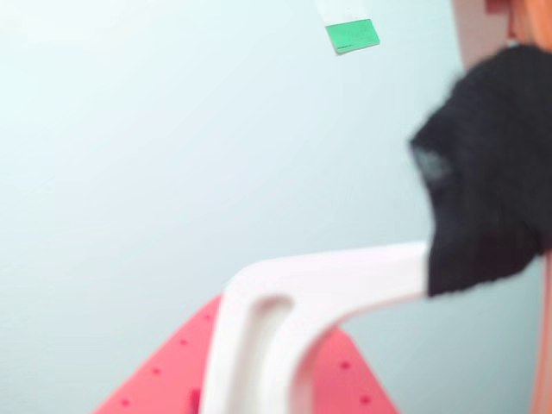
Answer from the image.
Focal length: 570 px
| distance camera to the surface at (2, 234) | 426 millimeters |
